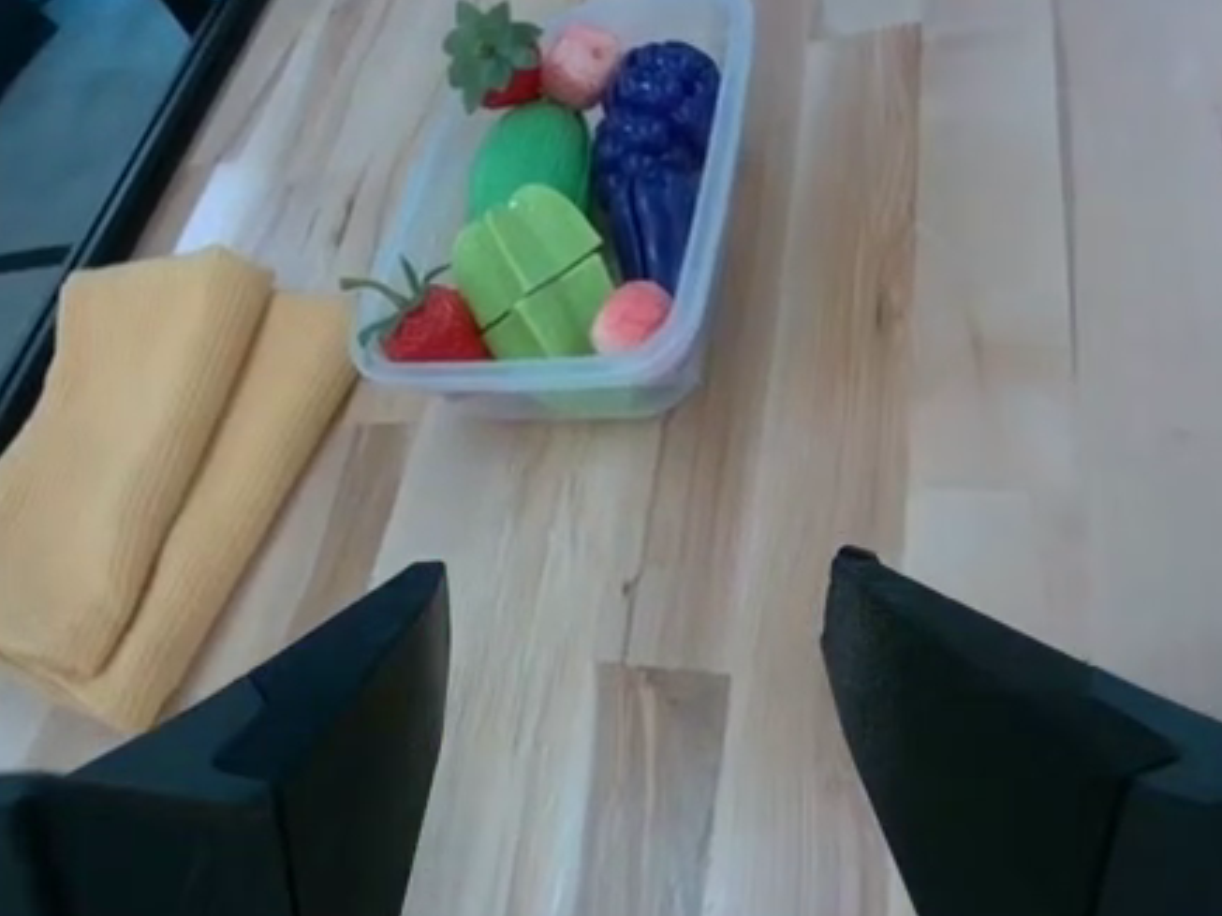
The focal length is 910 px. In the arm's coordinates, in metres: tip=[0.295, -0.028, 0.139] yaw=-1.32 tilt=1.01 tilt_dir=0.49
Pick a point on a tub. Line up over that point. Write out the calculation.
Tub: at (543, 380)
Spot straight below the gripper: (800, 851)
Offset right in the picture ≈ -0.048 m
Offset up in the picture ≈ 0.121 m
Picture right, in the arm's axes = (cos(yaw), sin(yaw)) = (cos(-1.32), sin(-1.32)) = (0.248, -0.969)
Picture up, in the arm's axes = (-sin(yaw), cos(yaw)) = (0.969, 0.248)
Move = offset right × picture right + offset up × picture up = -0.048 × (0.248, -0.969) + 0.121 × (0.969, 0.248) = (0.105, 0.077) m
Target = tip + move = (0.295, -0.028) + (0.105, 0.077) = (0.400, 0.049) m
Length of the move = √(0.105² + 0.077²) = 0.130 m
Lined up to begin with (within 0.02 m)? 0.130 ≥ 0.02, so no
